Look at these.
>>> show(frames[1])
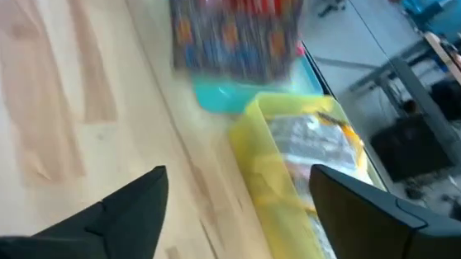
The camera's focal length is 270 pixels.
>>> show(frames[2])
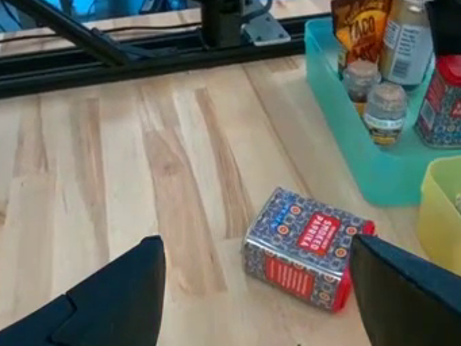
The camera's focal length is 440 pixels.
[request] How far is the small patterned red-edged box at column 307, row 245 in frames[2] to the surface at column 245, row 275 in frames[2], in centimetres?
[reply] 6.3
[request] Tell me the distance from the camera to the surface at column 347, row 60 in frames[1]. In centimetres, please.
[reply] 283.0
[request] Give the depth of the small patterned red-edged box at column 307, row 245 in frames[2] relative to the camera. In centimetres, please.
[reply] 31.4
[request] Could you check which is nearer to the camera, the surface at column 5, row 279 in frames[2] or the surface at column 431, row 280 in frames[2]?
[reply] surface at column 431, row 280 in frames[2]
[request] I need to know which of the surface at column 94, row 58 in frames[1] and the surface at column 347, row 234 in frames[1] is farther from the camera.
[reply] surface at column 94, row 58 in frames[1]
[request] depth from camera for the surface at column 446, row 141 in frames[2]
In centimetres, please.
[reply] 44.6
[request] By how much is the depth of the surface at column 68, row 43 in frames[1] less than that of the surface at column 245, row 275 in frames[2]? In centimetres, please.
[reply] 8.4
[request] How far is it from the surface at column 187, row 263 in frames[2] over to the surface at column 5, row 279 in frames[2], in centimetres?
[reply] 14.7
